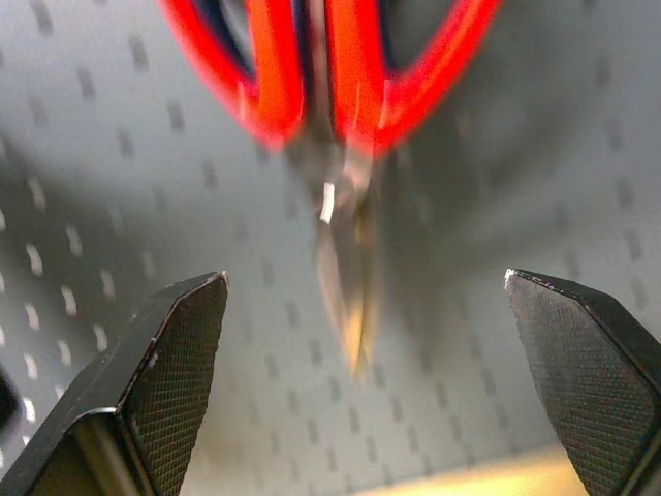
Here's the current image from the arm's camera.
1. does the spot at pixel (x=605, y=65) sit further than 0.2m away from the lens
No
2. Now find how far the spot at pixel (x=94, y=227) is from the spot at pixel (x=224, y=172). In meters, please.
0.056m
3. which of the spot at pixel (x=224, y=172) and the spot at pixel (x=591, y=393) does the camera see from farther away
The spot at pixel (x=224, y=172)
